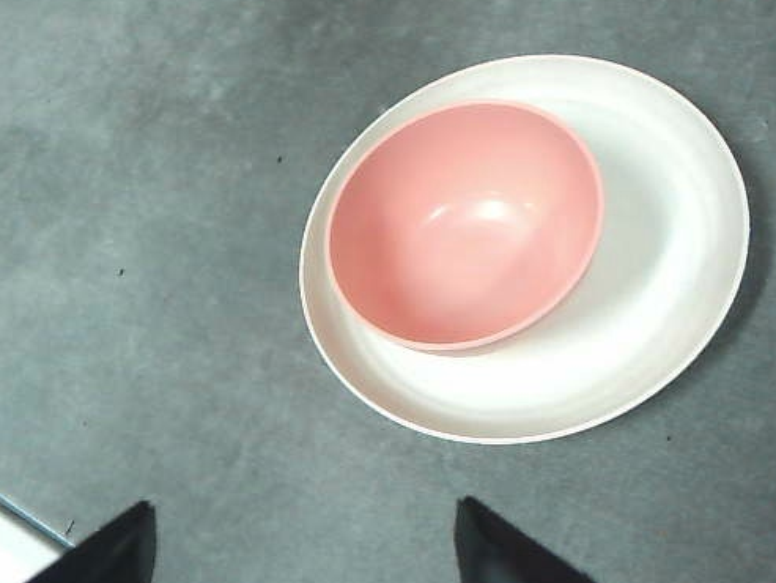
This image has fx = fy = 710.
How wide should I open the fingers to get around the red bowl at (466, 227)? Measure in metres. Just the number.
Answer:
0.118
ok so the red bowl at (466, 227) and the white plate at (668, 278), which one is further away from the camera in this shot
Answer:
red bowl
What distance is there between the white plate at (668, 278) and the red bowl at (466, 227)? Measure in metres. Just the number.
Answer:
0.100
